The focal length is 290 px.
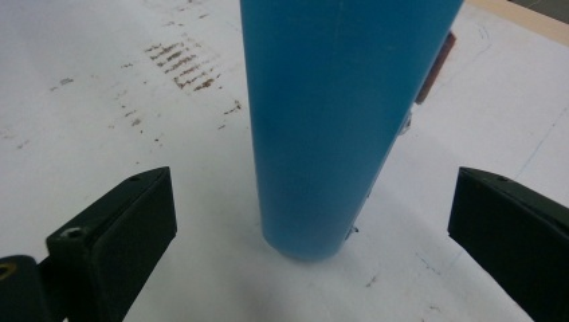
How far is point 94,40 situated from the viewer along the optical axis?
24.4 cm

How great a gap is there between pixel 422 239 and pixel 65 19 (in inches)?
13.25

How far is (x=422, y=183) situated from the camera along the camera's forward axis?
170 mm

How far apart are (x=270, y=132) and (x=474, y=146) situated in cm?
16.9

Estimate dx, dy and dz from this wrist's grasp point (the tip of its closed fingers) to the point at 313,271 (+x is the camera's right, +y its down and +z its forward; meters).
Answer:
(0.005, 0.047, 0.029)

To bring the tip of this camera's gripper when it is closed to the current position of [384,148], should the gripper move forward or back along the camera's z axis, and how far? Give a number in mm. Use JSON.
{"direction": "back", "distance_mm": 39}

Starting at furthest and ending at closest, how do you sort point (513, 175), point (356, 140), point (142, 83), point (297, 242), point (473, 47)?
point (473, 47), point (142, 83), point (513, 175), point (297, 242), point (356, 140)

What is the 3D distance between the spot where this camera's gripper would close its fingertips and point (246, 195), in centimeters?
6.1

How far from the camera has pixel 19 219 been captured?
0.504 feet

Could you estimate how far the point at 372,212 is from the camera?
159mm

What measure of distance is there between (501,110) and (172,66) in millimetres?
245

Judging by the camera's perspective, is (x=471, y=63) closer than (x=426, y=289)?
No

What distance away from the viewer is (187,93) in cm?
21.0

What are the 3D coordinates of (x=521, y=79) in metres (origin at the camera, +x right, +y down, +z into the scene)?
(0.184, -0.063, 0.224)

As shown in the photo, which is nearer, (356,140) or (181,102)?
(356,140)

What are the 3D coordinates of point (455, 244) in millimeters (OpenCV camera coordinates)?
(88, 43, 149)

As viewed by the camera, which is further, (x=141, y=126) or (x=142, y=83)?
(x=142, y=83)

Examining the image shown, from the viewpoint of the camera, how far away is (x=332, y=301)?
134mm

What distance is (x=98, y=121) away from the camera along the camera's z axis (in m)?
0.193

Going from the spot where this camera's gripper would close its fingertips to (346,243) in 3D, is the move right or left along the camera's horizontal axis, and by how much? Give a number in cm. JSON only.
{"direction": "right", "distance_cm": 2.3}

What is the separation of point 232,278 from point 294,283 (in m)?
0.029

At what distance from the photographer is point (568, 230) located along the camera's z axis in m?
0.061

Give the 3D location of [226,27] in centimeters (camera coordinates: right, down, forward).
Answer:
(-5.1, -11.8, 25.7)

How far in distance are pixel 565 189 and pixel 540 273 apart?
0.490 feet

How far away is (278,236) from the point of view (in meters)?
0.121

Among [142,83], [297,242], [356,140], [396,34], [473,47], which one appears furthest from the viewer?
[473,47]

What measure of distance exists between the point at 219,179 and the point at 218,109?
5.7 cm
